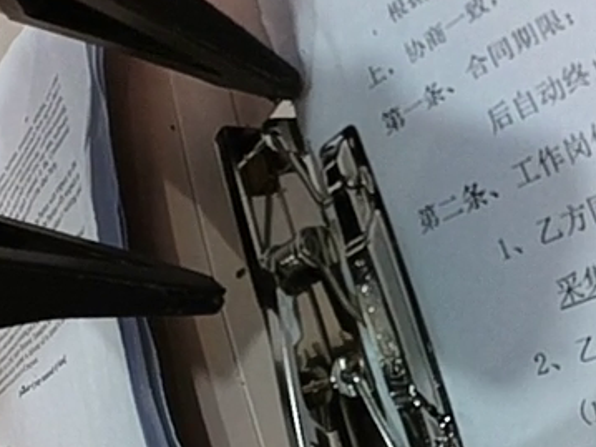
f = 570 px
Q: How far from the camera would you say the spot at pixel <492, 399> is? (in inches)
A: About 3.3in.
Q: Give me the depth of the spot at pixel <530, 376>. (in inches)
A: 3.1in or so.
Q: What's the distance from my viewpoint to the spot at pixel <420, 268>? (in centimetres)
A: 9.3cm, roughly.
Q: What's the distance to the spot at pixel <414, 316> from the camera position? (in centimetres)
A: Its depth is about 9.3cm.
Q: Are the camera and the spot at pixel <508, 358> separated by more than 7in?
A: no
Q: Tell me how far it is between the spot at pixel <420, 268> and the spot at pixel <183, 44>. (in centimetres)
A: It's about 5.8cm.
